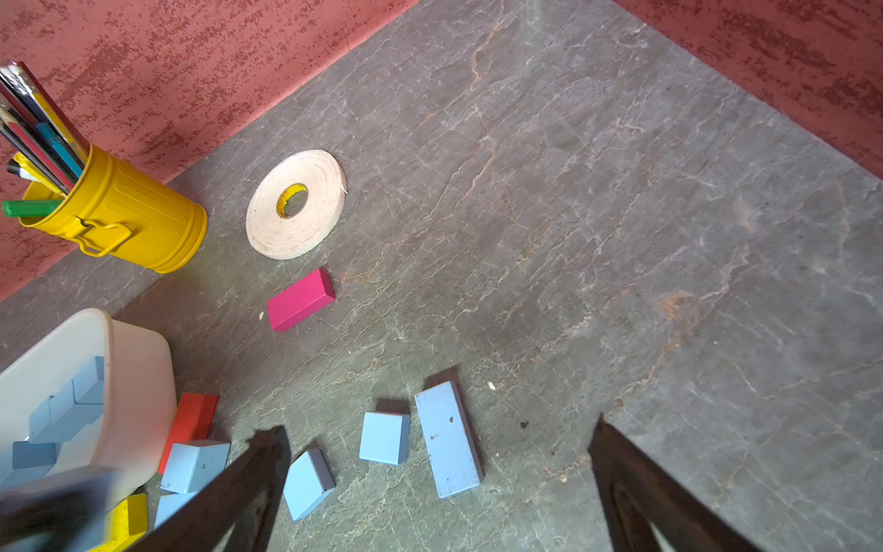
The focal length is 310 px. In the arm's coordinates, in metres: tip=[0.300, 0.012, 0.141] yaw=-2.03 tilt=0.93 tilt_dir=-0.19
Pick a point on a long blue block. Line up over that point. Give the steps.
Long blue block: pixel (447, 440)
Going straight down, the gripper lands at: (503, 432)
Gap right in the picture ≈ -0.034 m
Gap up in the picture ≈ -0.005 m
Picture right, in the arm's axes = (cos(yaw), sin(yaw)) = (cos(-2.03), sin(-2.03)) = (-0.443, -0.896)
Picture up, in the arm's axes = (-sin(yaw), cos(yaw)) = (0.896, -0.443)
Move = gap right × picture right + gap up × picture up = -0.034 × (-0.443, -0.896) + (-0.005) × (0.896, -0.443) = (0.011, 0.033) m
New position = tip + move = (0.300, 0.012) + (0.011, 0.033) = (0.311, 0.045) m
Length of the move = √(0.011² + 0.033²) = 0.035 m
Already lined up (within 0.02 m)? 0.035 ≥ 0.02, so no
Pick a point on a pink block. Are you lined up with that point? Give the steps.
Pink block: pixel (300, 300)
Going straight down, the gripper lands at: (503, 432)
Gap right in the picture ≈ -0.171 m
Gap up in the picture ≈ 0.098 m
Picture right, in the arm's axes = (cos(yaw), sin(yaw)) = (cos(-2.03), sin(-2.03)) = (-0.443, -0.896)
Picture up, in the arm's axes = (-sin(yaw), cos(yaw)) = (0.896, -0.443)
Move = gap right × picture right + gap up × picture up = -0.171 × (-0.443, -0.896) + 0.098 × (0.896, -0.443) = (0.164, 0.110) m
New position = tip + move = (0.300, 0.012) + (0.164, 0.110) = (0.464, 0.122) m
Length of the move = √(0.164² + 0.110²) = 0.197 m
Lined up (within 0.02 m)? 0.197 ≥ 0.02, so no
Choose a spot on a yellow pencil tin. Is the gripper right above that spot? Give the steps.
Yellow pencil tin: pixel (129, 215)
Going straight down, the gripper lands at: (503, 432)
Gap right in the picture ≈ -0.343 m
Gap up in the picture ≈ 0.180 m
Picture right, in the arm's axes = (cos(yaw), sin(yaw)) = (cos(-2.03), sin(-2.03)) = (-0.443, -0.896)
Picture up, in the arm's axes = (-sin(yaw), cos(yaw)) = (0.896, -0.443)
Move = gap right × picture right + gap up × picture up = -0.343 × (-0.443, -0.896) + 0.180 × (0.896, -0.443) = (0.313, 0.228) m
New position = tip + move = (0.300, 0.012) + (0.313, 0.228) = (0.613, 0.240) m
Length of the move = √(0.313² + 0.228²) = 0.387 m
Lined up (within 0.02 m)? 0.387 ≥ 0.02, so no
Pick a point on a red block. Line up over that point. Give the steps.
Red block: pixel (192, 424)
Going straight down, the gripper lands at: (503, 432)
Gap right in the picture ≈ -0.267 m
Gap up in the picture ≈ 0.002 m
Picture right, in the arm's axes = (cos(yaw), sin(yaw)) = (cos(-2.03), sin(-2.03)) = (-0.443, -0.896)
Picture up, in the arm's axes = (-sin(yaw), cos(yaw)) = (0.896, -0.443)
Move = gap right × picture right + gap up × picture up = -0.267 × (-0.443, -0.896) + 0.002 × (0.896, -0.443) = (0.120, 0.238) m
New position = tip + move = (0.300, 0.012) + (0.120, 0.238) = (0.420, 0.250) m
Length of the move = √(0.120² + 0.238²) = 0.267 m
Already lined up (within 0.02 m)? 0.267 ≥ 0.02, so no
